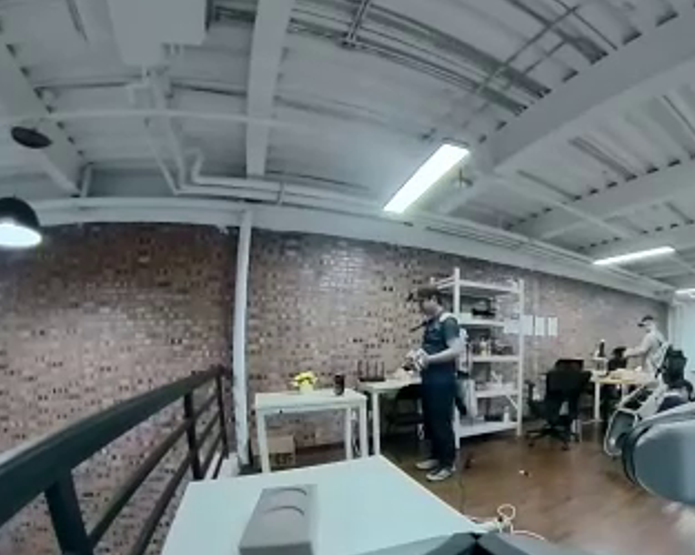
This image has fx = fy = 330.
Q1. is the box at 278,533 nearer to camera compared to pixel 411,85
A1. yes

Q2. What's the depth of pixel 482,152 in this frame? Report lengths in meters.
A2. 2.846 m

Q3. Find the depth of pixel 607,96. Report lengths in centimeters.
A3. 162.1 cm

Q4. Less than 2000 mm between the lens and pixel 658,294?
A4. no

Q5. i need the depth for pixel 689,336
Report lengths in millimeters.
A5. 3720 mm

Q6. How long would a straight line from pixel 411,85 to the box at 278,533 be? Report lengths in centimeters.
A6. 270.8 cm

